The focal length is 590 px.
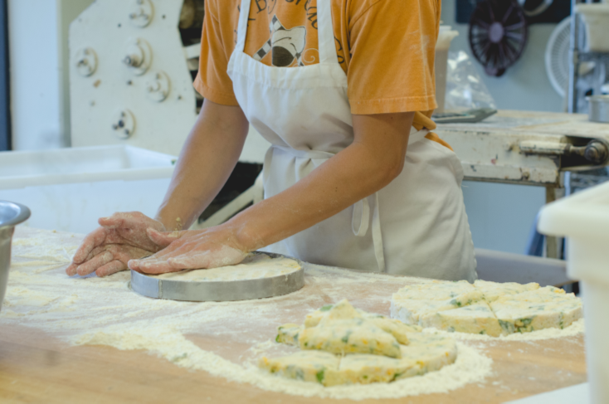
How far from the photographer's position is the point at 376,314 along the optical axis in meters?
0.83

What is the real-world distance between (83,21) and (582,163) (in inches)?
94.5

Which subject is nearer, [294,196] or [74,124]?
[294,196]

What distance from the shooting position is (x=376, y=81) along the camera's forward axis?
1.13m

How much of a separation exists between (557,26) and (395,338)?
190 inches

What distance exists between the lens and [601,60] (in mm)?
3402

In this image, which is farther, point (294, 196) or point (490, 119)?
point (490, 119)

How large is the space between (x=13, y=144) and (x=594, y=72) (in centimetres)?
350

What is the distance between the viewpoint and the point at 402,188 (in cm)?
138

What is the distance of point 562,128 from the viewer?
90.7 inches

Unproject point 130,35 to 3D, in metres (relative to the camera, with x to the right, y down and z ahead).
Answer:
(-0.84, -0.81, 2.85)

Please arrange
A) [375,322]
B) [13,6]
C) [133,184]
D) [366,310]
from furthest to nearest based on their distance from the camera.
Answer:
[13,6] → [133,184] → [366,310] → [375,322]

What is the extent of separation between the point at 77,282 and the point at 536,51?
4852 millimetres

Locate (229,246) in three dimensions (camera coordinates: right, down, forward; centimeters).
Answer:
(-14, 9, 112)

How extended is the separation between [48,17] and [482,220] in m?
4.02

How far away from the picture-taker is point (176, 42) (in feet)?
8.90

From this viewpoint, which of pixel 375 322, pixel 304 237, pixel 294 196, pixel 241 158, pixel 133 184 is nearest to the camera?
pixel 375 322

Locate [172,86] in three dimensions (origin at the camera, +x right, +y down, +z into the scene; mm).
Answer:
(-627, -546, 2785)

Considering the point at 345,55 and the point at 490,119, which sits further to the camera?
the point at 490,119

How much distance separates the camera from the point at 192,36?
271cm

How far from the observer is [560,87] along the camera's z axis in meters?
4.91

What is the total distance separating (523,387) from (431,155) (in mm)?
769

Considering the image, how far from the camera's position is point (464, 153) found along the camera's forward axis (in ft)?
7.52
